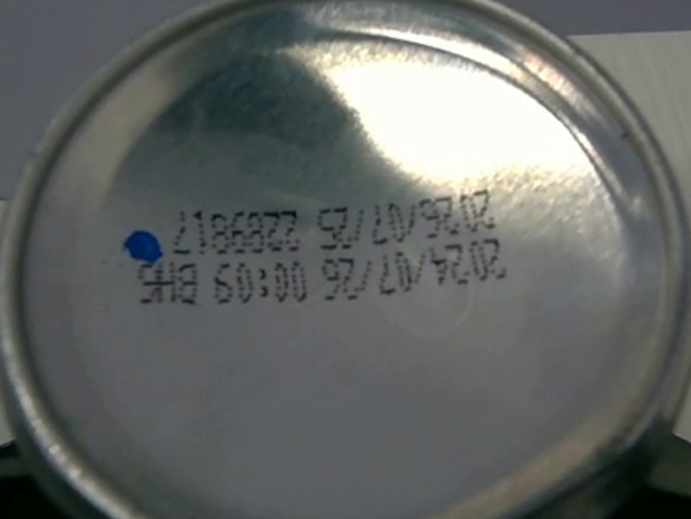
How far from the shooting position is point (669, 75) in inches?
8.42

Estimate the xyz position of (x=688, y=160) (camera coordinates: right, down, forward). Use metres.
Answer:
(0.113, -0.033, 0.198)

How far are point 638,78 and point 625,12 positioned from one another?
172 millimetres

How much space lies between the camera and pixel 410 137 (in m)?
0.095

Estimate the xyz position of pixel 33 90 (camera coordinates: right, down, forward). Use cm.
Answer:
(-22.5, -12.3, 48.3)

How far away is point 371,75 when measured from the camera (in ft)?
0.321

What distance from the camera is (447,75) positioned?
0.316 feet

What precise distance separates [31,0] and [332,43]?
379mm

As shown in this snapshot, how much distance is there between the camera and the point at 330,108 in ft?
0.319

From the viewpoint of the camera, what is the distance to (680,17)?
0.350 m

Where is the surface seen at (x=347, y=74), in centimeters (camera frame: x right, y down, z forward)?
(0.0, -2.8, 9.8)

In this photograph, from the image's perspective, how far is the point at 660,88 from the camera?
212 millimetres

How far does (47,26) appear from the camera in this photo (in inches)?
16.66

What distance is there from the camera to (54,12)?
0.411m
